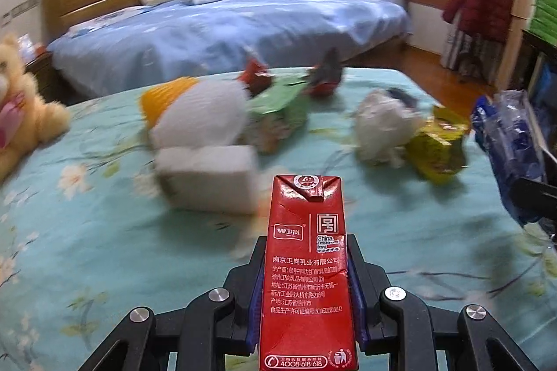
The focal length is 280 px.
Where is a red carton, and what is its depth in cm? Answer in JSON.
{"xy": [306, 308], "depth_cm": 8.5}
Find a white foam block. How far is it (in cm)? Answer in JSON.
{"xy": [213, 180], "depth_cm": 21.9}
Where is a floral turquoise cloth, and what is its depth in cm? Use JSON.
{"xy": [86, 239], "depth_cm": 20.6}
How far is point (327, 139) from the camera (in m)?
0.331
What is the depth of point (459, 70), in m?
2.067
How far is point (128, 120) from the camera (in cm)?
37.3
